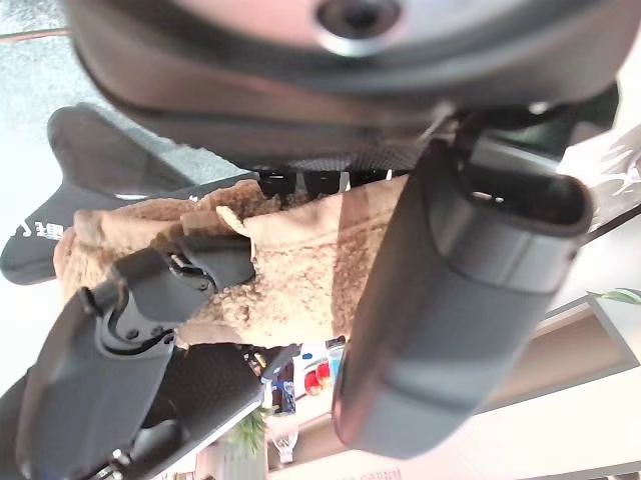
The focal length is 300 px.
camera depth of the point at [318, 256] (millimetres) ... 134
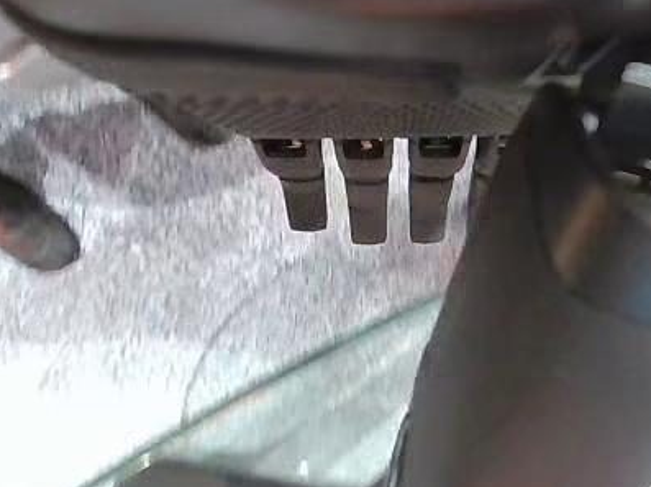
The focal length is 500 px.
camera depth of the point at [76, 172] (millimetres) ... 585
